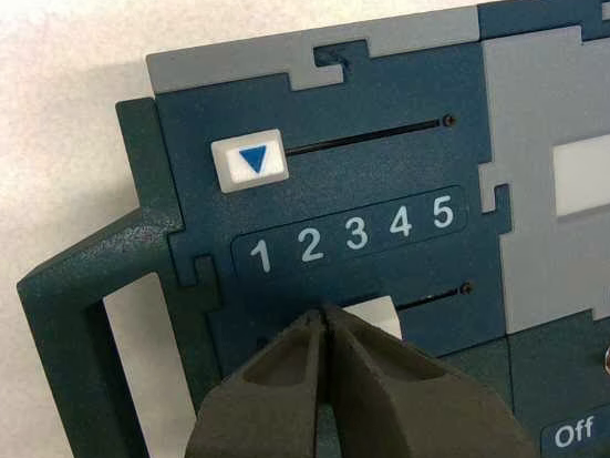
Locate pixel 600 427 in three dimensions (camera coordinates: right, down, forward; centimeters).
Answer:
(11.8, 8.0, 19.1)

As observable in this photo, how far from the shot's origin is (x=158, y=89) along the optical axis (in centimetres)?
12.7

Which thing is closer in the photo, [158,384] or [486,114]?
[486,114]

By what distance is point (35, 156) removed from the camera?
199 mm

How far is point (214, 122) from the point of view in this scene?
5.19 inches

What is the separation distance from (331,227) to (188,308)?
0.049 m

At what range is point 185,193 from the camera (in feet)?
0.435

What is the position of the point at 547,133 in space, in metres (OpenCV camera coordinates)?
(0.081, -0.032, 0.162)

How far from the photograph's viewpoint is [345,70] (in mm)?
140

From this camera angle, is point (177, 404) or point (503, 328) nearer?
point (503, 328)

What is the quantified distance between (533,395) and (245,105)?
5.80 inches

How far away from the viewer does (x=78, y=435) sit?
0.448 feet

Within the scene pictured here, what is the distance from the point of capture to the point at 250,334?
145 millimetres

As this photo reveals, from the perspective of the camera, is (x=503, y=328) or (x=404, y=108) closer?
(x=404, y=108)

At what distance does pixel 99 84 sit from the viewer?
7.90 inches

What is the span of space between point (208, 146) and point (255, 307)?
0.161ft

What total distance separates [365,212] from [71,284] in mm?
87
